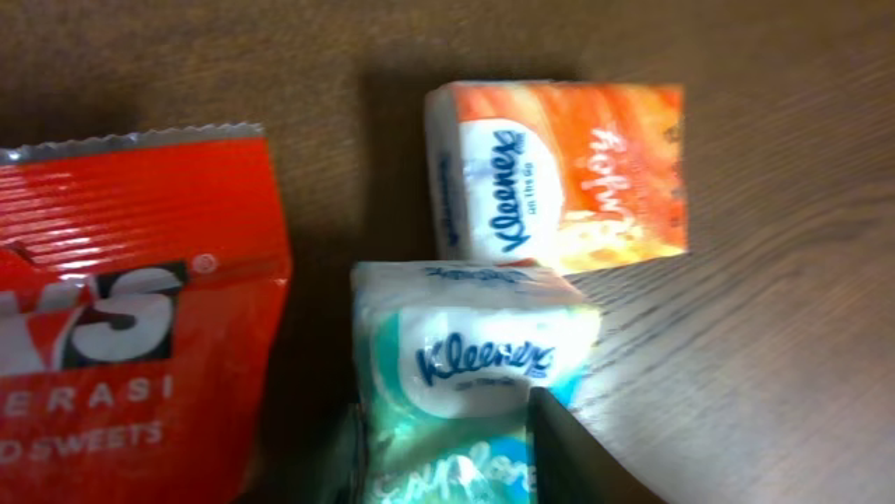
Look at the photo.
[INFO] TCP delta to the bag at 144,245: left by 52 millimeters / up by 39 millimeters / back by 0 millimeters
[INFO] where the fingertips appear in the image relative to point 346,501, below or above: above
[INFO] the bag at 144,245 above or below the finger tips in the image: above
